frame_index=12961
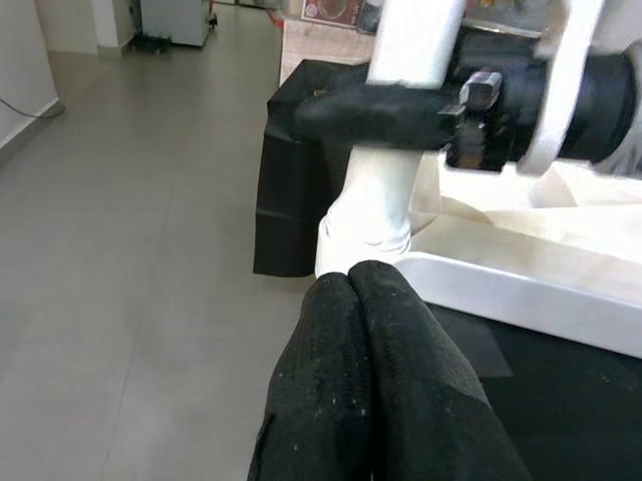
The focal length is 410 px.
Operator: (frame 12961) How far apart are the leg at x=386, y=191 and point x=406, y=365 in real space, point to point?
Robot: about 17.6cm
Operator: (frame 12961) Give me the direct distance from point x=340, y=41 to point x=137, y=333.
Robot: about 95.8cm
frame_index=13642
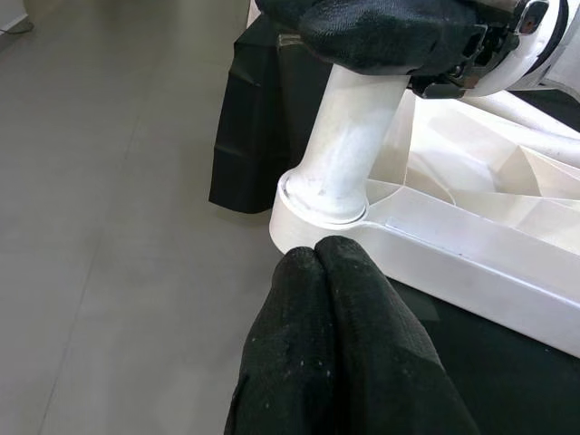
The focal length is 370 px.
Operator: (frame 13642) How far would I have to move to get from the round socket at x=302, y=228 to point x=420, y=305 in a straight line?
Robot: about 9.4cm
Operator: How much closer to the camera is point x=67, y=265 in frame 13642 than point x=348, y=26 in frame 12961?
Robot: 26.9cm
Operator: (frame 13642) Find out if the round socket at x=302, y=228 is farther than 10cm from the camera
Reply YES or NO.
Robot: YES
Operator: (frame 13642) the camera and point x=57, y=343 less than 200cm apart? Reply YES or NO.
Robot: YES
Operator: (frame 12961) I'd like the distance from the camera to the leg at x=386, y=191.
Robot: about 23.0cm
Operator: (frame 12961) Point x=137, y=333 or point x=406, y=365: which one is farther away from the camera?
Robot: point x=137, y=333
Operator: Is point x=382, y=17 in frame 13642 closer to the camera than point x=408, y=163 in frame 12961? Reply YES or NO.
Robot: YES
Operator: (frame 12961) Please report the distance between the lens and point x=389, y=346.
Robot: about 6.6cm
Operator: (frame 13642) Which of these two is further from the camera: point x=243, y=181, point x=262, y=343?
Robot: point x=243, y=181
